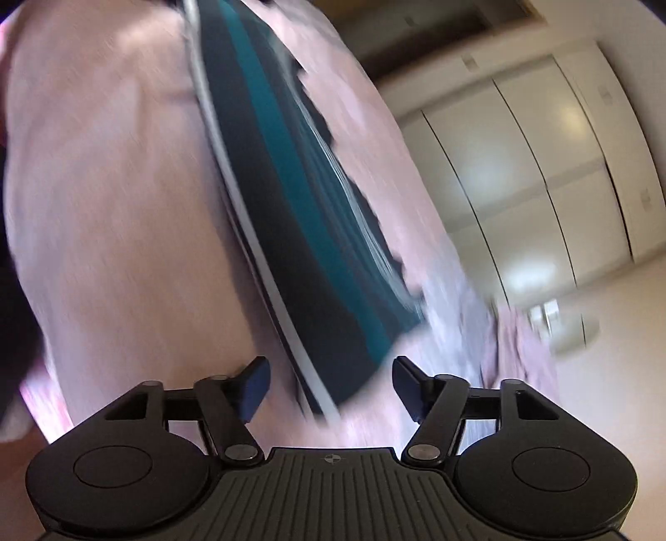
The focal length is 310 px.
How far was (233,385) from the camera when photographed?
0.094 meters

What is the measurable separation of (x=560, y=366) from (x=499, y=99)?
1.771 meters

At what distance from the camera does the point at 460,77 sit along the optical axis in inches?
63.28

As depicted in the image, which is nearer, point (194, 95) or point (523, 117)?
point (194, 95)

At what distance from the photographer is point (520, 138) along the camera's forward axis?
1.642 meters

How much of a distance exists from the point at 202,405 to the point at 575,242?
243.3 centimetres

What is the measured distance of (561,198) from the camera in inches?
65.81

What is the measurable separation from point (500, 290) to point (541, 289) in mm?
331

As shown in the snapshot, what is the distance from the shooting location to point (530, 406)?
0.072m

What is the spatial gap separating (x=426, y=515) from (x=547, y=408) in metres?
0.051

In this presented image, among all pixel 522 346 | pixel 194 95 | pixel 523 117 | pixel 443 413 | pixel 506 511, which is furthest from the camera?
pixel 523 117

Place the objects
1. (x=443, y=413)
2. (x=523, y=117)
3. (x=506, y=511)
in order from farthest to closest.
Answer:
(x=523, y=117), (x=443, y=413), (x=506, y=511)

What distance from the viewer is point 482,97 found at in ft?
5.319

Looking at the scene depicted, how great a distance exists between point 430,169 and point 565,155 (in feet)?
3.349

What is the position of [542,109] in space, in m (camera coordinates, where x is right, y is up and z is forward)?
(1.412, 1.226, 1.508)

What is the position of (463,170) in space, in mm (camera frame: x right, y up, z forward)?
(845, 789, 1851)

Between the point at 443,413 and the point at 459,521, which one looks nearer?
the point at 459,521

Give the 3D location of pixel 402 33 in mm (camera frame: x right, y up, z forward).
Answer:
(605, 2353, 2104)

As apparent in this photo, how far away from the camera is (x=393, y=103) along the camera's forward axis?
71.51 inches

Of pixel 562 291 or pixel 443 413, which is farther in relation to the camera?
pixel 562 291

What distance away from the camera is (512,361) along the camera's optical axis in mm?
943

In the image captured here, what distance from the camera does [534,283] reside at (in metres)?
1.920

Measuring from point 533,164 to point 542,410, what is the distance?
222.5 cm
